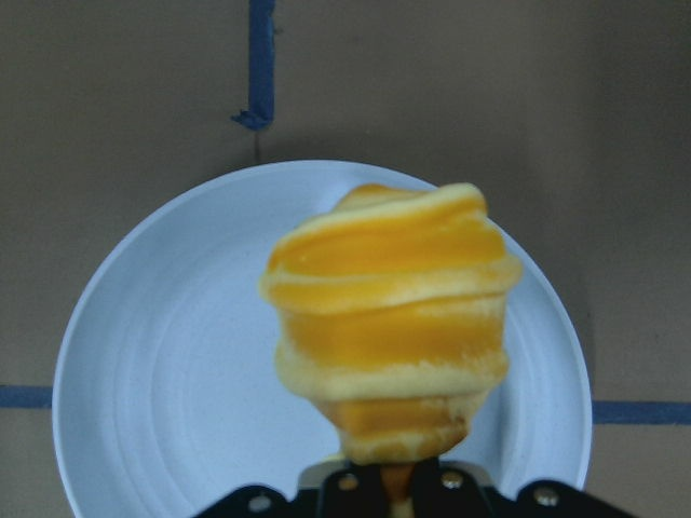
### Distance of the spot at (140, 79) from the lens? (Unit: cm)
20.0

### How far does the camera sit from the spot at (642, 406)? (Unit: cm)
20.9

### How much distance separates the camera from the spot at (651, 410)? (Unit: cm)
20.9

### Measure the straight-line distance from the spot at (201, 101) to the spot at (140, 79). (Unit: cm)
2.6

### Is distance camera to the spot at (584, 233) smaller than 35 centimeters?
Yes.

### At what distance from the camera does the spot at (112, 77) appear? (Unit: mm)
200

